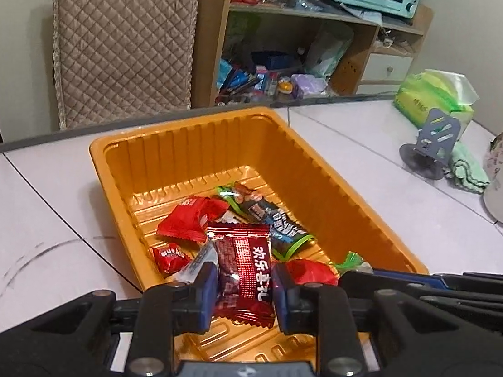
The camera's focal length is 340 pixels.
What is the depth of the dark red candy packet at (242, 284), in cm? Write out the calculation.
Physical size ~ 5.0 cm
Edge pixels: (238, 224), (246, 324)
Apparent size = sqrt((246 - 238)**2 + (324 - 224)**2) = 100 px
Depth = focal length * physical size / apparent size = 340 * 5.0 / 100 = 17.0 cm
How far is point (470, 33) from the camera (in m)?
0.986
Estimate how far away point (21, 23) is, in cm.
86.7
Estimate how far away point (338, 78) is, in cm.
126.2
